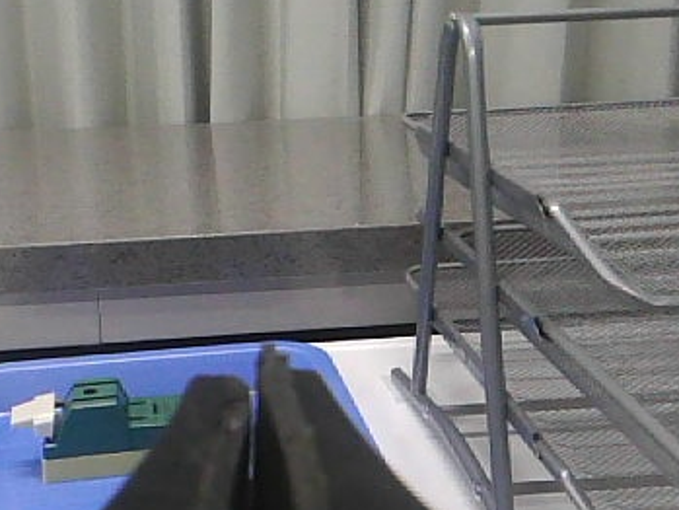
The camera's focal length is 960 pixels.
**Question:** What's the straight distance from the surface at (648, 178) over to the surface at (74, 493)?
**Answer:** 40.9 cm

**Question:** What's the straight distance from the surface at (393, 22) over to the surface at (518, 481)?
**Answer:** 84.5 cm

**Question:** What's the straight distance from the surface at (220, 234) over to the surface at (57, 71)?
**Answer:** 58.6 cm

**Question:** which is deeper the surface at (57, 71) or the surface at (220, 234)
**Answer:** the surface at (57, 71)

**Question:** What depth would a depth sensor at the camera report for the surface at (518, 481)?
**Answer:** 54.2 cm

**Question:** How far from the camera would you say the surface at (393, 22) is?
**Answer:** 126.9 cm

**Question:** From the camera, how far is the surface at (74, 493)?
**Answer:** 54.2 cm

